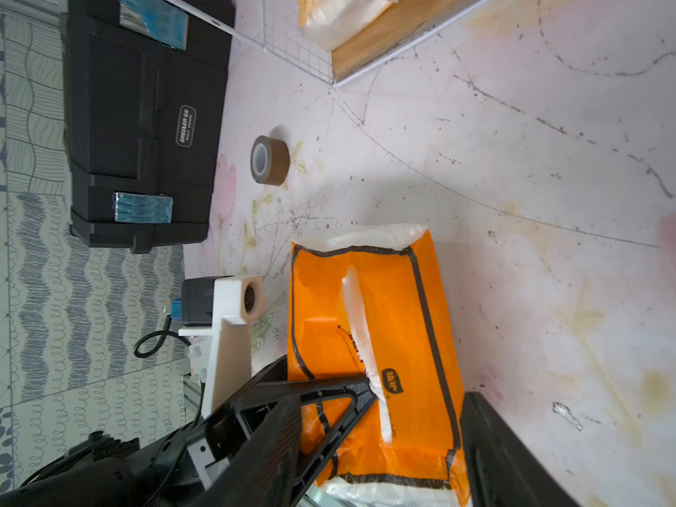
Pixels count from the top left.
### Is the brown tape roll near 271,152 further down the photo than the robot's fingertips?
Nope.

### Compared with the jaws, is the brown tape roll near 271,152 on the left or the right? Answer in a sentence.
Horizontally, the brown tape roll near 271,152 is offset from the gripper to the left.

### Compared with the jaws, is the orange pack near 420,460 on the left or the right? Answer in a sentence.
Horizontally, the orange pack near 420,460 is offset from the gripper to the right.

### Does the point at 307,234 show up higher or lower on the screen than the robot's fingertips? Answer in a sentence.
The point at 307,234 is higher in the image.

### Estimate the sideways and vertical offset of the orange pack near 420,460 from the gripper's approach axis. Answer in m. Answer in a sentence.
The in-plane displacement from the gripper axis to the orange pack near 420,460 amounts to 0.023 m right and 0.088 m down.

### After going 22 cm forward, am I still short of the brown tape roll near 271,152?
Yep

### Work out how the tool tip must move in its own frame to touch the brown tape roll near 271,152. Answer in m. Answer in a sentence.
Using the gripper's own axes, the move from the fingertips to the brown tape roll near 271,152 is 0.135 m left, 0.031 m up and 0.296 m forward.

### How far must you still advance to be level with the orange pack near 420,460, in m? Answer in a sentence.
The along-axis distance from the fingertips to the orange pack near 420,460 works out to 0.033 m.

